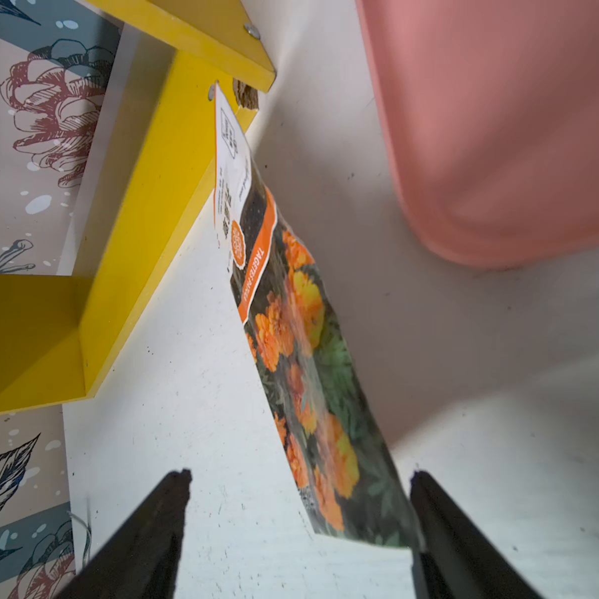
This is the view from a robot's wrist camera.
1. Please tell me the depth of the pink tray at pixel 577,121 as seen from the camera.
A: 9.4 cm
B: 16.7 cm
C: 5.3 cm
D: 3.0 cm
A
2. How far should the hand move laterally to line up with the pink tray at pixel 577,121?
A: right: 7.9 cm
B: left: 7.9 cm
A
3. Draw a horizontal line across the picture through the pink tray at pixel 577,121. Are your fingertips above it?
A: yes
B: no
B
